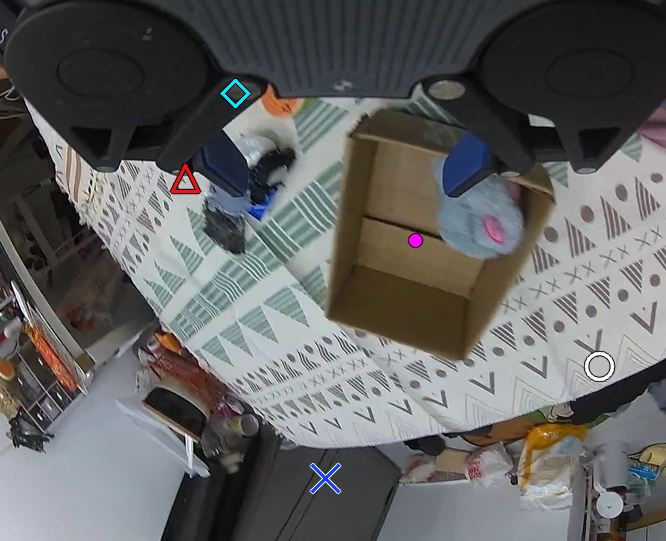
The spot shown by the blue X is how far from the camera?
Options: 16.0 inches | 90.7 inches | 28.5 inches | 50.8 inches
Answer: 50.8 inches
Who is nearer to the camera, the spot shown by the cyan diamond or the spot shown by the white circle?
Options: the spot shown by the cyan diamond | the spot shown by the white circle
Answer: the spot shown by the cyan diamond
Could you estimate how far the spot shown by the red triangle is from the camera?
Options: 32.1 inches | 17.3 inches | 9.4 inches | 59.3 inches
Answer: 17.3 inches
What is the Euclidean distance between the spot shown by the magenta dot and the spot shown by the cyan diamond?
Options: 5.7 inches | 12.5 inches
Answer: 12.5 inches
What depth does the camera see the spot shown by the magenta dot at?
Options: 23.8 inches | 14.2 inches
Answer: 14.2 inches
